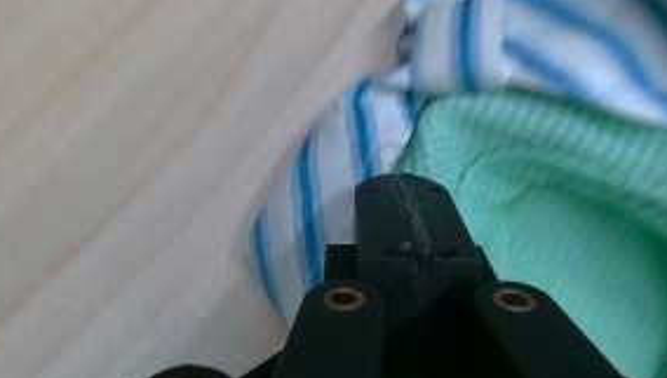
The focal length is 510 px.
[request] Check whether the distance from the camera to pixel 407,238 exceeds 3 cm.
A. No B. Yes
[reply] B. Yes
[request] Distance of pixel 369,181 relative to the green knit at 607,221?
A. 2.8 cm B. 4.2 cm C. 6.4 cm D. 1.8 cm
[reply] C. 6.4 cm
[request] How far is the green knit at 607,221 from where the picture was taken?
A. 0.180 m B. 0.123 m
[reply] B. 0.123 m
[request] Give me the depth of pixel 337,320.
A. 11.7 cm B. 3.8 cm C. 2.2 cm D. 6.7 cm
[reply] D. 6.7 cm
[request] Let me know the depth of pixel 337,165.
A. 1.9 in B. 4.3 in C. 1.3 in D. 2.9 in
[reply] B. 4.3 in
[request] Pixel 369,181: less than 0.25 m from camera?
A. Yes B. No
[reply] A. Yes
